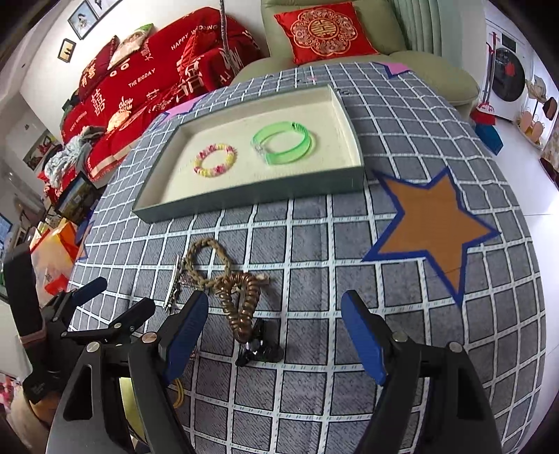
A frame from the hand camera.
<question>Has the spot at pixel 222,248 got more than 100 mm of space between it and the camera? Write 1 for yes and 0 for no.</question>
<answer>1</answer>
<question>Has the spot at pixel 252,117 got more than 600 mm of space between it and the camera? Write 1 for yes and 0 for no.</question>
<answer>0</answer>
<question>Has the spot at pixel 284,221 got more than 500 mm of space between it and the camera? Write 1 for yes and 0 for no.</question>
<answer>0</answer>
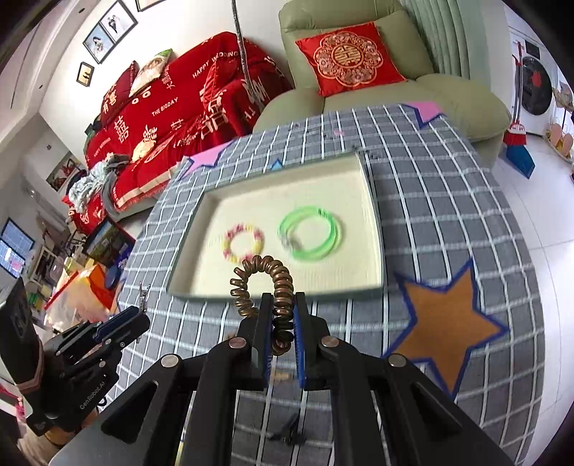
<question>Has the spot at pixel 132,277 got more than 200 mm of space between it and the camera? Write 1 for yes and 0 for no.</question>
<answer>1</answer>
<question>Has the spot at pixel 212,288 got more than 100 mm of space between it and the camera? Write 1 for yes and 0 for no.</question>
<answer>1</answer>
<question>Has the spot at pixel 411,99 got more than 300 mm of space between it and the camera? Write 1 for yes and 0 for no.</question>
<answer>1</answer>
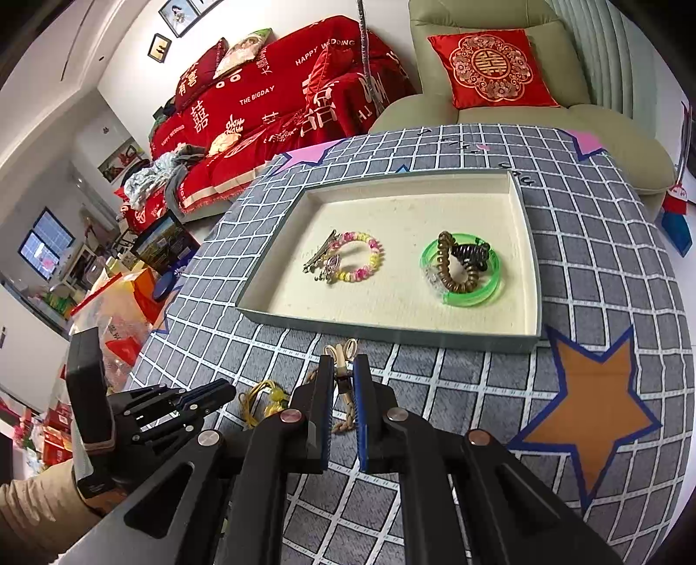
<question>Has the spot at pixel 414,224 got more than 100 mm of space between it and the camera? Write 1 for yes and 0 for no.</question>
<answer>1</answer>
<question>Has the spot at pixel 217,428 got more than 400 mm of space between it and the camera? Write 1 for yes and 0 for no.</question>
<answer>0</answer>
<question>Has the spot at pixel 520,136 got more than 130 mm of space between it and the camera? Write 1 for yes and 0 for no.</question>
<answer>1</answer>
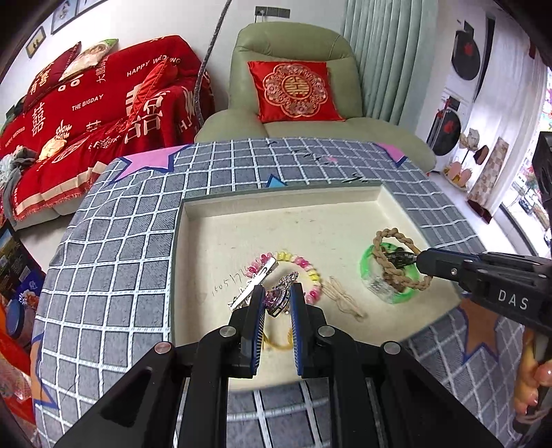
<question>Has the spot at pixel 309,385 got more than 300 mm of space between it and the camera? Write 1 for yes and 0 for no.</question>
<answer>0</answer>
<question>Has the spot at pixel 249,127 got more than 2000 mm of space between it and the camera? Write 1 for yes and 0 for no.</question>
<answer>0</answer>
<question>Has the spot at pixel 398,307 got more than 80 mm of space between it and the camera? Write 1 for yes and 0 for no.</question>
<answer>1</answer>
